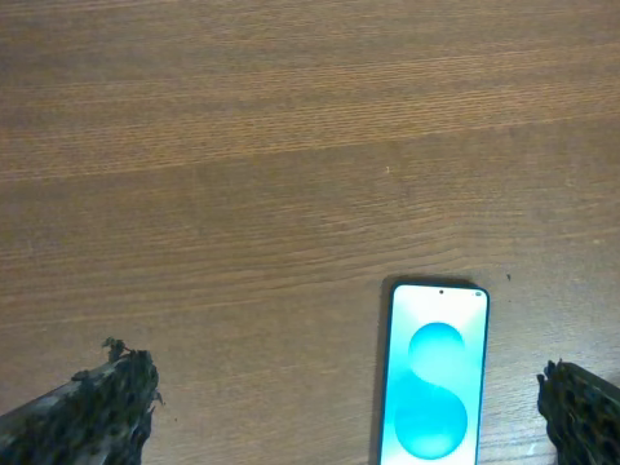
Prompt: Could you estimate how far the phone at (438,315) is from the fingertips of the gripper? Reply in plain English.
Response: The phone at (438,315) is 23.3 centimeters away.

